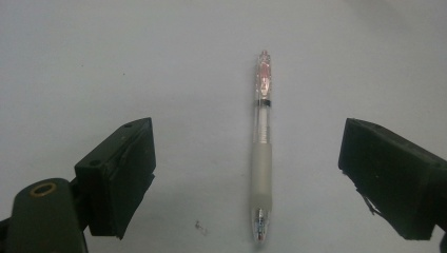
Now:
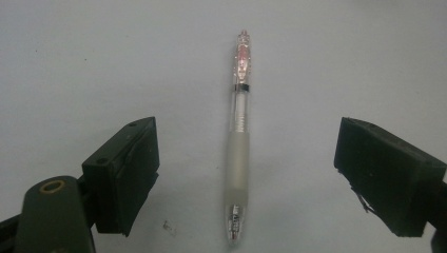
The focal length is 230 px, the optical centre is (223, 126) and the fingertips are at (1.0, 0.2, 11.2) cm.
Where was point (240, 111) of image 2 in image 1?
[262, 124]
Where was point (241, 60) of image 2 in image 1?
[263, 78]
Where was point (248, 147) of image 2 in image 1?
[271, 156]
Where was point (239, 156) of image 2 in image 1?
[263, 165]
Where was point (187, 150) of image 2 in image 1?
[214, 158]
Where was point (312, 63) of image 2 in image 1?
[327, 80]
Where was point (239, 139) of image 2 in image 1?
[263, 150]
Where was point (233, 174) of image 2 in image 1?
[258, 181]
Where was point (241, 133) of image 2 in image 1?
[265, 144]
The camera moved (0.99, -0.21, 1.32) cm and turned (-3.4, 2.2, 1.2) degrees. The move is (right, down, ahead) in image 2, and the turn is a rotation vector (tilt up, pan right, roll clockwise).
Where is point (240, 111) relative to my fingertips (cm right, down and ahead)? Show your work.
Same point in image 1: (262, 124)
Lens distortion: small
With the camera's turn undone = (262, 124) rotated by (3.4, -2.2, -1.2) degrees = (253, 110)
Parallax in x = 253 - 240 = 13 px
Pixels from centre = 253 - 223 = 30 px
Depth = (focal length × move right - pixels from centre × move ahead) / parallax = (230 × 0.99 - 30 × 1.32) / 13 = (227.7 - 39.6) / 13 = 188.1 / 13 = 14.5 cm
Right of the camera = (x - centre x) × depth / focal length = (240 - 223) × 14.5 / 230 = 1.1 cm
Down from the camera = (y - centre y) × depth / focal length = (111 - 126) × 14.5 / 230 = -0.9 cm
From the fingertips = (right, down, depth) - fingertips = (1.1, -0.9, 14.5) - (1.0, 0.2, 11.2) = (0.1, -1.1, 3.3) cm
If I closed now, would that point be between the fingertips? no
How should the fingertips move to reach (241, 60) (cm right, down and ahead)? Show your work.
Same point in image 1: (263, 78)
Lens distortion: small
With the camera's turn undone = (263, 78) rotated by (3.4, -2.2, -1.2) degrees = (253, 63)
Parallax in x = 253 - 241 = 12 px
Pixels from centre = 253 - 223 = 30 px
Depth = (focal length × move right - pixels from centre × move ahead) / parallax = (230 × 0.99 - 30 × 1.32) / 12 = (227.7 - 39.6) / 12 = 188.1 / 12 = 15.7 cm
Right of the camera = (x - centre x) × depth / focal length = (241 - 223) × 15.7 / 230 = 1.2 cm
Down from the camera = (y - centre y) × depth / focal length = (60 - 126) × 15.7 / 230 = -4.5 cm
From the fingertips = (right, down, depth) - fingertips = (1.2, -4.5, 15.7) - (1.0, 0.2, 11.2) = (0.2, -4.7, 4.5) cm
If I closed now, would that point be between the fingertips? no
